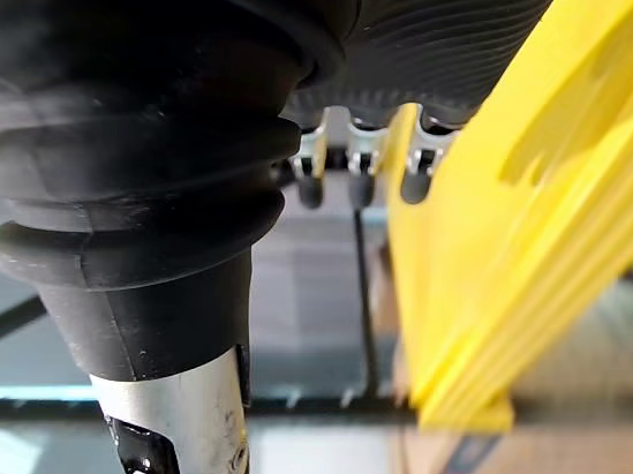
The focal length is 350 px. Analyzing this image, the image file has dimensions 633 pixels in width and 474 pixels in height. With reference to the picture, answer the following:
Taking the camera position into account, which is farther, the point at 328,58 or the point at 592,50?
the point at 592,50

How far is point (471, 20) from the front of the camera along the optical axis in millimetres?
71

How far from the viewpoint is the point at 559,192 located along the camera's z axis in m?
0.188

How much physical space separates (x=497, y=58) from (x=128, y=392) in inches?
4.46

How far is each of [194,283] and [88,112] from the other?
33 millimetres

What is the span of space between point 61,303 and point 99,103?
4.0cm

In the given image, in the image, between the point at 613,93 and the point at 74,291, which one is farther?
the point at 613,93

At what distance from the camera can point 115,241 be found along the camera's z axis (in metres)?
0.053

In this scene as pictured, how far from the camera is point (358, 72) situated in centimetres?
8.4

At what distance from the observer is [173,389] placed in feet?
0.247

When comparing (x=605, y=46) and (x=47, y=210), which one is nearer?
(x=47, y=210)

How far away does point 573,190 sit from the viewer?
0.178 metres

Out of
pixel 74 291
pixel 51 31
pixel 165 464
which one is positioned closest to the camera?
pixel 51 31

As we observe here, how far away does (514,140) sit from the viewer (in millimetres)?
221

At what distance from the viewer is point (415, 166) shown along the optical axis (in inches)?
6.36

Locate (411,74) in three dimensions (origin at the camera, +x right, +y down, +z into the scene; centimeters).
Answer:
(2.3, -3.9, 8.5)

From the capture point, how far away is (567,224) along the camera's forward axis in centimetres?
18.6

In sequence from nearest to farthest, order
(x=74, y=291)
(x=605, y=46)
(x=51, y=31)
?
(x=51, y=31)
(x=74, y=291)
(x=605, y=46)

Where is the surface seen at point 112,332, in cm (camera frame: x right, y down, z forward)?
(-3.9, 1.8, 6.6)

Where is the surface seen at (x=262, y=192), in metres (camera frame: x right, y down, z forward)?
(-0.011, -0.009, 0.069)

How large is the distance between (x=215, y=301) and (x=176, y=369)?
0.058 ft

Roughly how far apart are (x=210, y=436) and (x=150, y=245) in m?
0.059

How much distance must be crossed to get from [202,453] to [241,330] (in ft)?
0.115
